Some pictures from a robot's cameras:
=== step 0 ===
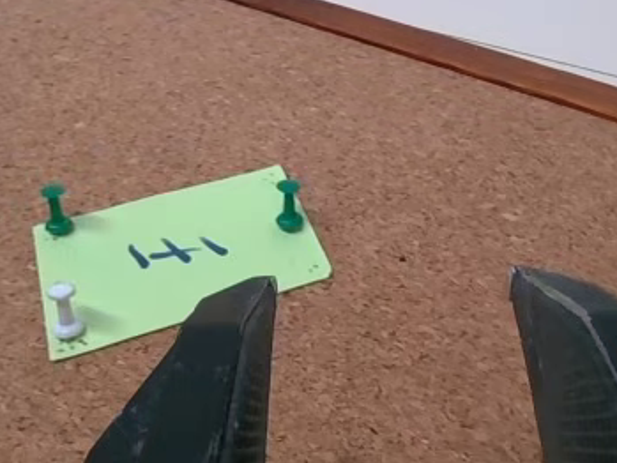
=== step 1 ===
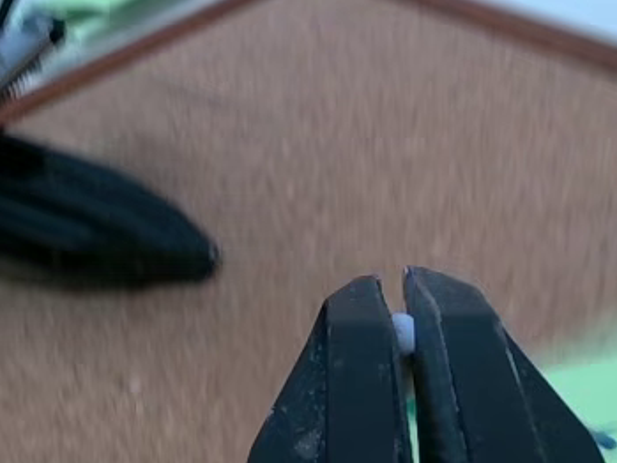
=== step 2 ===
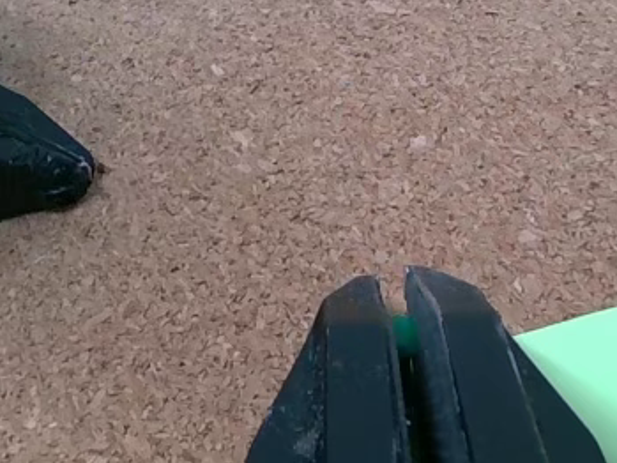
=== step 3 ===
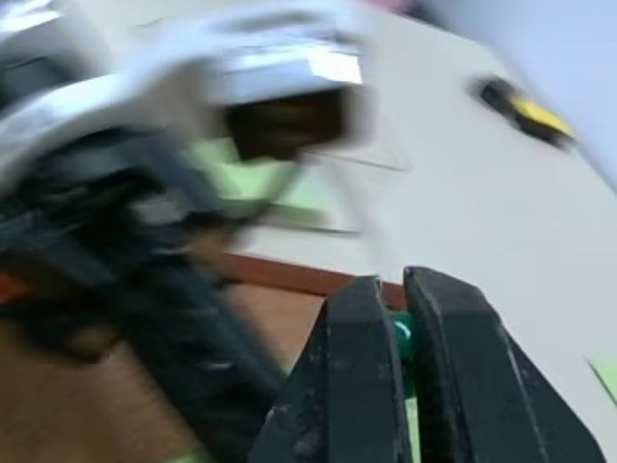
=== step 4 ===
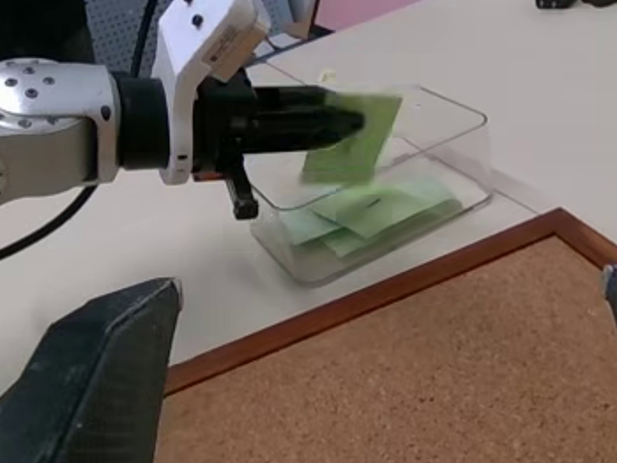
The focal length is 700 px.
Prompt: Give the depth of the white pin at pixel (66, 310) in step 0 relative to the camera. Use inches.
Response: 6.7 in.

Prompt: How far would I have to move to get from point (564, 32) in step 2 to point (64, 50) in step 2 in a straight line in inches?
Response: Close to 4.7 in.

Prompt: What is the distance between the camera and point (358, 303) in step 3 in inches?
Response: Its depth is about 3.3 in.

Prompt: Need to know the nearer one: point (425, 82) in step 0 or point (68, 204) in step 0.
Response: It's point (68, 204) in step 0.

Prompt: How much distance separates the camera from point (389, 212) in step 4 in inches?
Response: Depth: 16.8 in.

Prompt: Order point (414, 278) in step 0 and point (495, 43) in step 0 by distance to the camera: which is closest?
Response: Looks like point (414, 278) in step 0.

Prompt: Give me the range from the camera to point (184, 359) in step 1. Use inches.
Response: About 6.9 in from the camera.

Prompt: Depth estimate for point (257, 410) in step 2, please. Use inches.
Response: Depth: 4.1 in.

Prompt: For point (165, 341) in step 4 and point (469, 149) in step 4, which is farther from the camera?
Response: Point (469, 149) in step 4.

